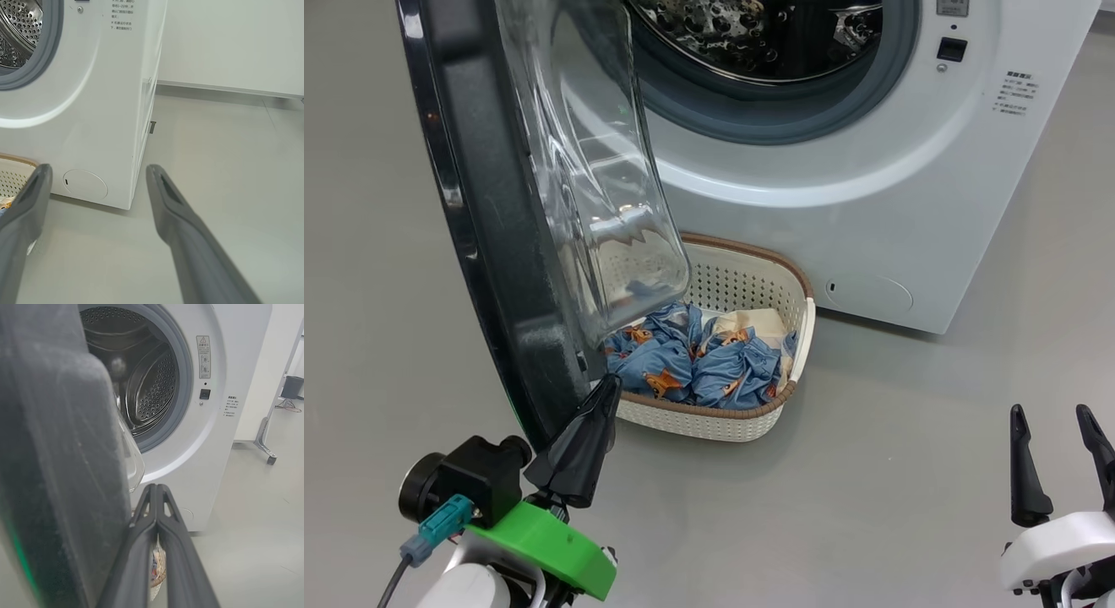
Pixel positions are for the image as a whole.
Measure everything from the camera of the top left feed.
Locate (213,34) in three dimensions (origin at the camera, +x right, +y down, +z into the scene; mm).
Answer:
(205, -413, 955)

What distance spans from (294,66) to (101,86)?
864mm

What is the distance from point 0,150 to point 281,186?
72.2cm

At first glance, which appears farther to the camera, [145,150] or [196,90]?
[196,90]

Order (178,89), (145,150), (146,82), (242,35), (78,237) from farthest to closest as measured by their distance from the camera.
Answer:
(178,89) > (242,35) > (145,150) > (78,237) > (146,82)

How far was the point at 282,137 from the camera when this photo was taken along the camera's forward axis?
3.058 feet

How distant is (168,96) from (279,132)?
42.4 cm

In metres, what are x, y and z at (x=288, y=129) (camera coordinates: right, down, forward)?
(0.456, -0.073, 0.973)

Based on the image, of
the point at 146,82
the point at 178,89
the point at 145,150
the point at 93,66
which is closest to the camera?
the point at 93,66

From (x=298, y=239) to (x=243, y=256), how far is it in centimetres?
14.0

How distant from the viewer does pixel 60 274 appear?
0.441 metres

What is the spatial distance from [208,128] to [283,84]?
0.346m

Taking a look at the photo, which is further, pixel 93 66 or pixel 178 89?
pixel 178 89

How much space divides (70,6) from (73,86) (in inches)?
4.51

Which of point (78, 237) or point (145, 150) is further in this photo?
point (145, 150)

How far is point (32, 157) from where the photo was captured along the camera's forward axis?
48.6 cm

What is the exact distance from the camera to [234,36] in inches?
37.69

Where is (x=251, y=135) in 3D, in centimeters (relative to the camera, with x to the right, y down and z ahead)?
(32.2, -5.6, 92.3)

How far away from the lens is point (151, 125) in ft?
2.988

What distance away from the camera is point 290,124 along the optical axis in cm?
100.8

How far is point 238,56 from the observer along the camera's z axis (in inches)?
39.14

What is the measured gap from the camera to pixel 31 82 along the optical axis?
0.407 meters

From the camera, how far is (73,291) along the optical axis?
0.422 meters
